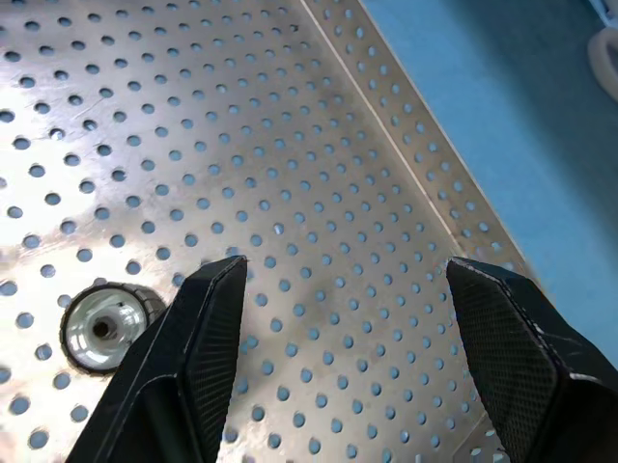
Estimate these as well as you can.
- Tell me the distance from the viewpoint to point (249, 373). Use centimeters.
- 18.1 centimeters
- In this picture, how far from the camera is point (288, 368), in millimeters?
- 190 millimeters
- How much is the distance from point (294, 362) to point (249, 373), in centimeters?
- 2.4 centimeters
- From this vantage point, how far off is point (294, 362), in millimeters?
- 192 millimeters
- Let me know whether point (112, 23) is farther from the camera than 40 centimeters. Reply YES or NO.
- NO
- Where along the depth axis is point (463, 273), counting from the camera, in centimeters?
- 9.4 centimeters
